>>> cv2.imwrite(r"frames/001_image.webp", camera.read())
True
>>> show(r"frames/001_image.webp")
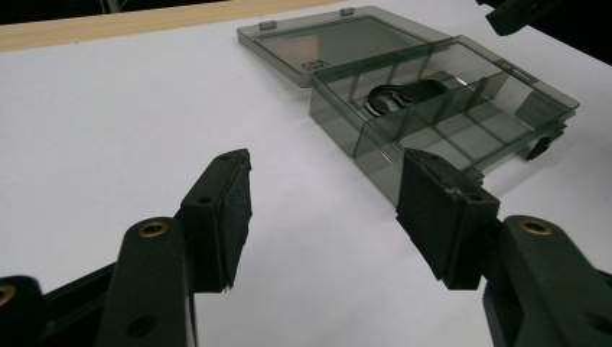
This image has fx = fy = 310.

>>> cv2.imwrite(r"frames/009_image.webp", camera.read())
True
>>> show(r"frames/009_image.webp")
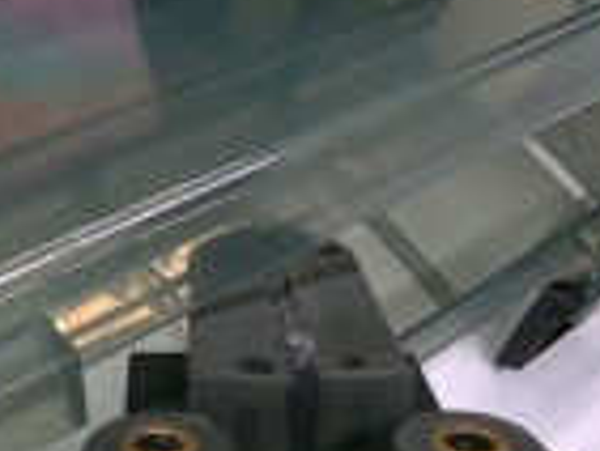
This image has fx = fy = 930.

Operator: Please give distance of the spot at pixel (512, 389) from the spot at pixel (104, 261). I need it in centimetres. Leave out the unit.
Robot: 11.2
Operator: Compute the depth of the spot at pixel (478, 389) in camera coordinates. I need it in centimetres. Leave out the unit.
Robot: 17.4
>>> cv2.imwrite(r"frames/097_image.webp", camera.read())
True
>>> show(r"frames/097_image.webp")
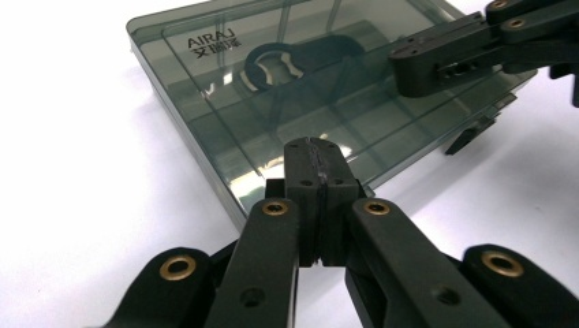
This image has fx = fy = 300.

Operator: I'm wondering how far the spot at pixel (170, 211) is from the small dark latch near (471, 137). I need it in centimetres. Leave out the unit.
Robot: 17.9
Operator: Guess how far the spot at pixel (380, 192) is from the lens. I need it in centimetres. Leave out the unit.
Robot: 17.7
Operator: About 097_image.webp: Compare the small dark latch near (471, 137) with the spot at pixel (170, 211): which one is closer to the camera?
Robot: spot at pixel (170, 211)
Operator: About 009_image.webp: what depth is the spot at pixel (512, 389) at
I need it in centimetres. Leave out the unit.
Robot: 17.6
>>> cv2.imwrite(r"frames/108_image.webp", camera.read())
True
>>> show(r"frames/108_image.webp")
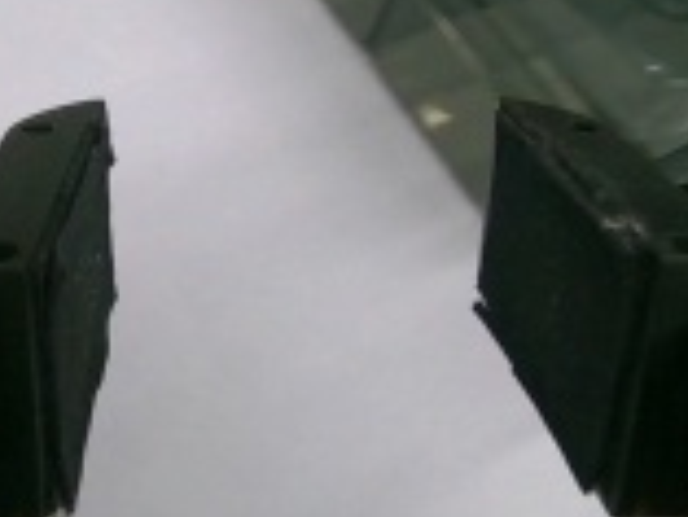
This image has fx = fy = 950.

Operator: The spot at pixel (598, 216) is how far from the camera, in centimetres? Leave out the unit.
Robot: 8.8
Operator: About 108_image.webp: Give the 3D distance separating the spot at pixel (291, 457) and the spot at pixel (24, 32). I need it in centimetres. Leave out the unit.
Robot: 11.1
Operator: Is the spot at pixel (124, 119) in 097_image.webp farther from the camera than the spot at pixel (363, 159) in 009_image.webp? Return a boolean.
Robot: True
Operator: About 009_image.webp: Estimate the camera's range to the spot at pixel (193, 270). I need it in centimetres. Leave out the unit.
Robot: 9.0
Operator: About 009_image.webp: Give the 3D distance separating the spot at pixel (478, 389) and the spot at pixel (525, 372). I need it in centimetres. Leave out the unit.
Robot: 1.1
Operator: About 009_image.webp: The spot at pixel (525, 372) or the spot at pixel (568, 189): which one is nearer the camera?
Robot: spot at pixel (525, 372)
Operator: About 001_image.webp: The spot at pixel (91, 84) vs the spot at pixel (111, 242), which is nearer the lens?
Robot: spot at pixel (111, 242)
